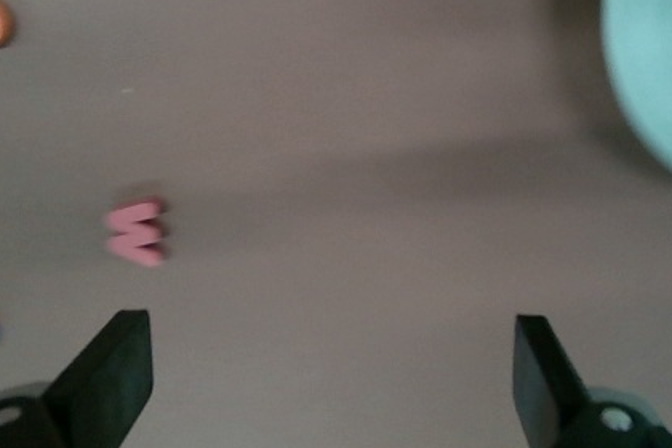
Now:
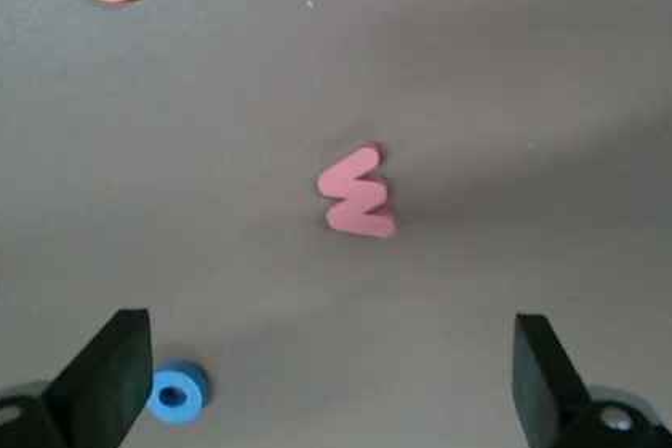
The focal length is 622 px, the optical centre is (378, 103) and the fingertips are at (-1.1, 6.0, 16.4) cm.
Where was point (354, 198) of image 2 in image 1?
[131, 235]
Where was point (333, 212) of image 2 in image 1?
[111, 241]
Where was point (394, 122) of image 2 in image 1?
[177, 186]
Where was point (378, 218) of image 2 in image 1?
[148, 251]
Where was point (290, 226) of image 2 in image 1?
[79, 241]
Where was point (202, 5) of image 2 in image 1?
[47, 63]
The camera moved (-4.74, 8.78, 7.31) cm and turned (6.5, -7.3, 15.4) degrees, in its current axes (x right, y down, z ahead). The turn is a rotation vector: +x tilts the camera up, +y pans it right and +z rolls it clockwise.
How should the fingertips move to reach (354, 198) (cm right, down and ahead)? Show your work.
Match in image 1: (131, 235)
Lens distortion: small
Corrected for the turn = (131, 235) rotated by (-6.5, 7.3, -15.4) degrees = (263, 355)
Parallax in y = 355 − 198 = 157 px
Pixels from centre = 355 − 103 = 252 px
Depth = (focal length × move down − pixels from centre × move ahead) / parallax = (622 × 8.78 − 252 × 7.31) / 157 = (5461.16 − 1842.12) / 157 = 3619.04 / 157 = 23.1 cm
Right of the camera = (x − centre x) × depth / focal length = (354 − 378) × 23.1 / 622 = -0.9 cm
Down from the camera = (y − centre y) × depth / focal length = (198 − 103) × 23.1 / 622 = 3.5 cm
Offset = (right, down, depth) − fingertips = (-0.9, 3.5, 23.1) − (-1.1, 6.0, 16.4) = (0.2, -2.5, 6.7) cm
Would the fingertips close on that exact spot? no
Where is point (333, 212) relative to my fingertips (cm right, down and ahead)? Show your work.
Match in image 1: (111, 241)
Lens distortion: small
Corrected for the turn = (111, 241) rotated by (-6.5, 7.3, -15.4) degrees = (246, 365)
Parallax in y = 365 − 212 = 153 px
Pixels from centre = 365 − 103 = 262 px
Depth = (focal length × move down − pixels from centre × move ahead) / parallax = (622 × 8.78 − 262 × 7.31) / 153 = (5461.16 − 1915.22) / 153 = 3545.94 / 153 = 23.2 cm
Right of the camera = (x − centre x) × depth / focal length = (333 − 378) × 23.2 / 622 = -1.7 cm
Down from the camera = (y − centre y) × depth / focal length = (212 − 103) × 23.2 / 622 = 4.1 cm
Offset = (right, down, depth) − fingertips = (-1.7, 4.1, 23.2) − (-1.1, 6.0, 16.4) = (-0.6, -1.9, 6.8) cm
Would the fingertips close on that exact spot? no
